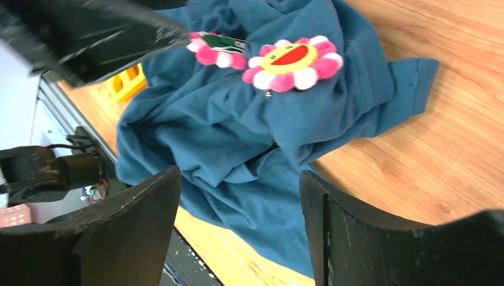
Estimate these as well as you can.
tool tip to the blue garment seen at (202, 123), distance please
Roughly 14.8 cm
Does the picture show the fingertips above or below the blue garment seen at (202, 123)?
Below
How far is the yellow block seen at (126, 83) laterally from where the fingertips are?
18.3 cm left
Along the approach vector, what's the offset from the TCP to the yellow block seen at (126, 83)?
Roughly 23.4 cm
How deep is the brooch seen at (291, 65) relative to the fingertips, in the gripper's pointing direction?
Roughly 6.8 cm
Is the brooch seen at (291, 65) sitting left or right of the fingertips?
Right
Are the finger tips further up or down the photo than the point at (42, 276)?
Up
